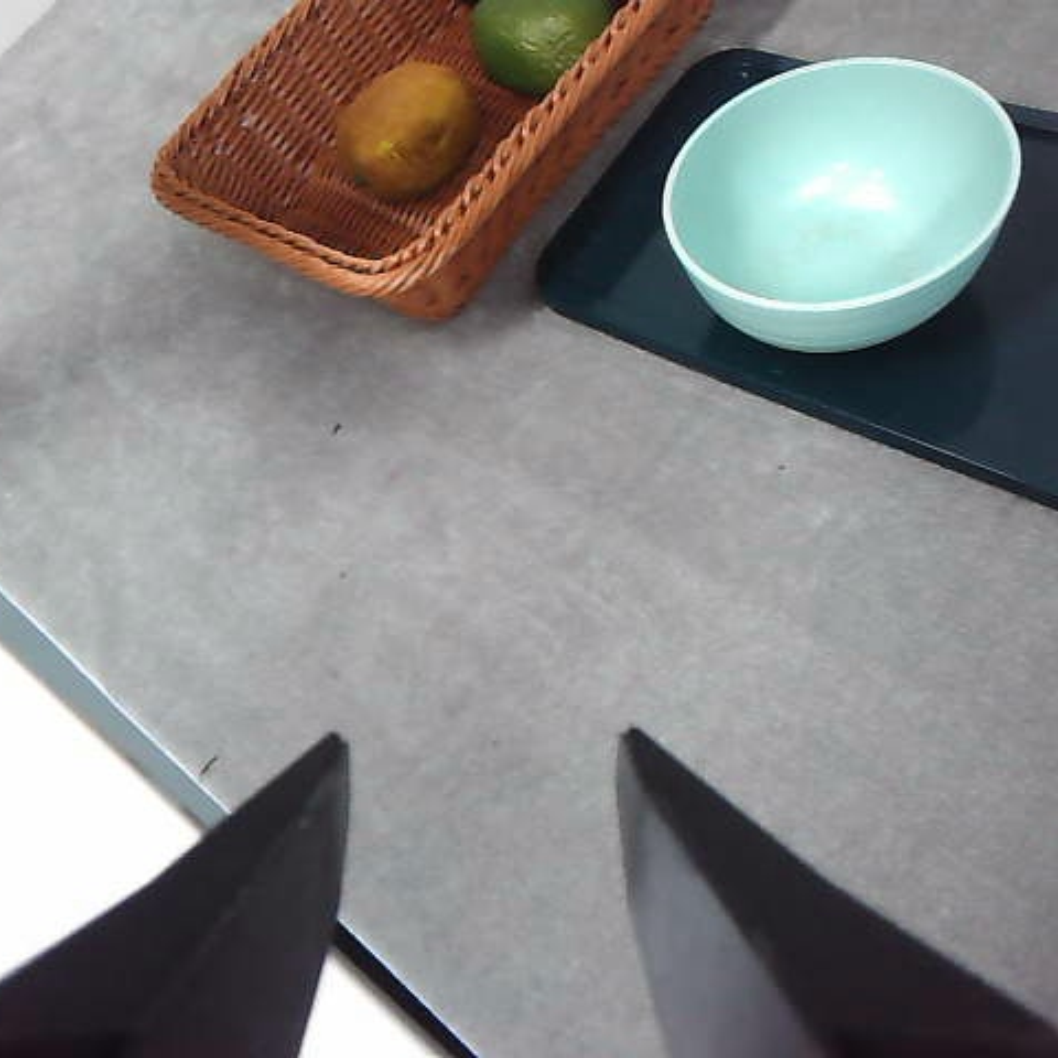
<question>Quick check: width of the bowl at <840, 199>? No need to be exact.</question>
<answer>0.12 meters</answer>
<question>Estimate the distance from the camera to the yellowish fruit at <406, 124>. No need to be exact.</question>
<answer>0.46 meters</answer>
<question>Not the pixel distance, the real one: how far is the yellowish fruit at <406, 124> from the basket at <331, 186>? No need to be exact.</question>
<answer>0.08 meters</answer>
